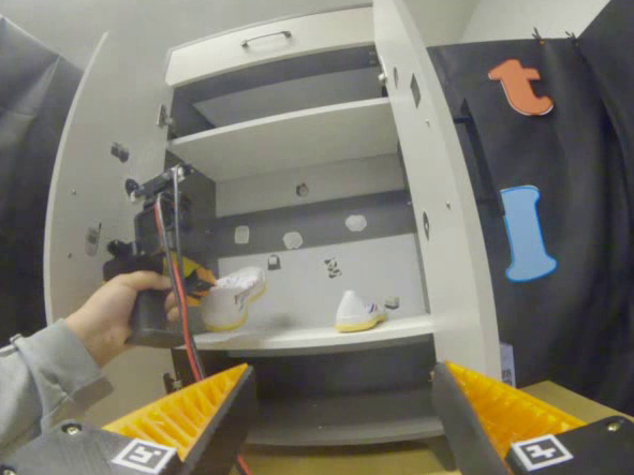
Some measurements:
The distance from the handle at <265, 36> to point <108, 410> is 84 cm.
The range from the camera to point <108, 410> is 35 cm.
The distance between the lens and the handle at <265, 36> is 64 cm.
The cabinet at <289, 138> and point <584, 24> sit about 127 cm from each other.
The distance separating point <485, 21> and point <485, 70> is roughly 115 cm.
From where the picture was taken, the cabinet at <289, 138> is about 72 cm away.
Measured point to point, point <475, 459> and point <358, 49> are 77 cm apart.
